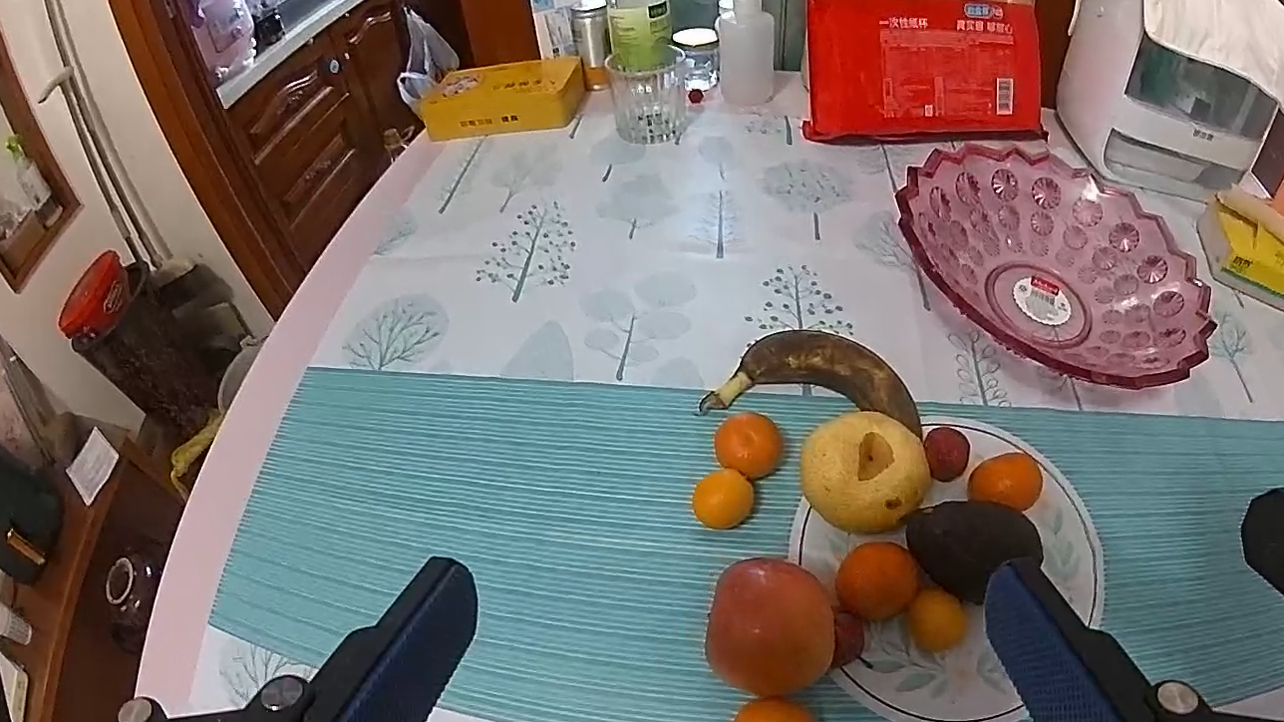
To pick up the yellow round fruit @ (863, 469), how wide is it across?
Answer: 7.1 centimetres.
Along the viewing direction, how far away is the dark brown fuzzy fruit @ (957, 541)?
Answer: 29.5 centimetres.
